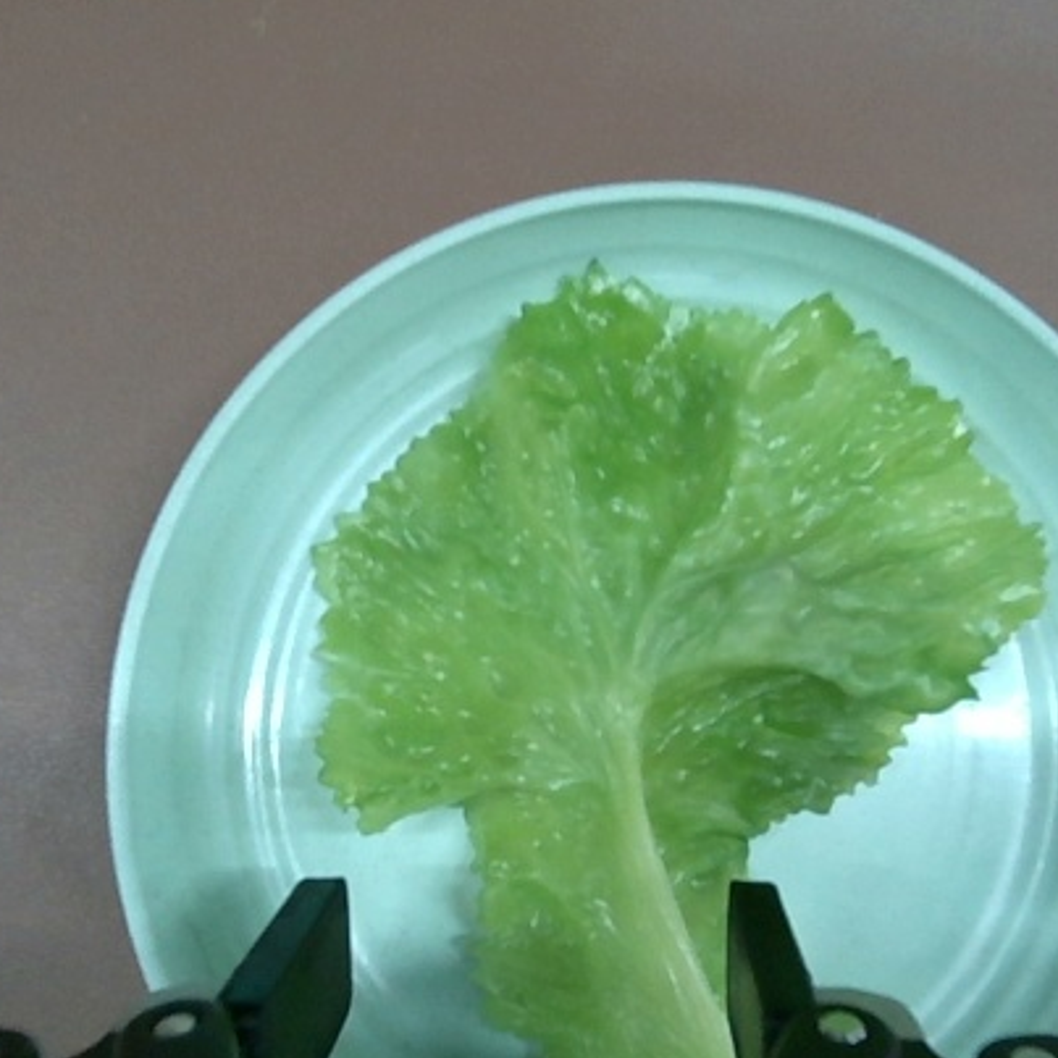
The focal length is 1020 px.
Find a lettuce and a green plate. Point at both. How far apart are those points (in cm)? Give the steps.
Lettuce: pixel (657, 594), depth ~ 17.8 cm
Green plate: pixel (1038, 872), depth ~ 19.6 cm
Difference in the image plane ~ 9.2 cm
Depth difference = 19.6 - 17.8 = 1.8 cm
Straight-line distance = sqrt(difference in the image plane**2 + depth difference**2) = sqrt(9.2**2 + 1.8**2) = 9.4 cm
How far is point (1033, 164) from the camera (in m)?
0.230
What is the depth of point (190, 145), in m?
0.208
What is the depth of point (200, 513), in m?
0.170
